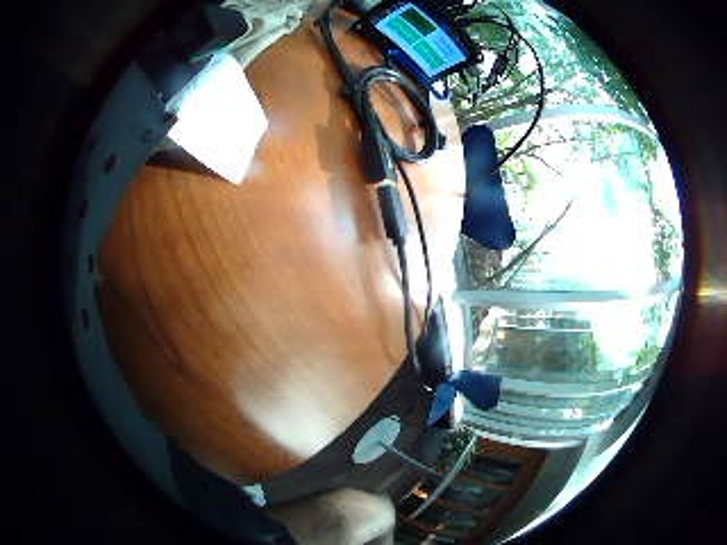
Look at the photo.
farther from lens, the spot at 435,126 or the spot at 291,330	spot at 435,126
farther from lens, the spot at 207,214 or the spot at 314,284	spot at 314,284
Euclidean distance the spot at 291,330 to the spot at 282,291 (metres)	0.019
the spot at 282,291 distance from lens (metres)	0.070
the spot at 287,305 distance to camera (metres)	0.071
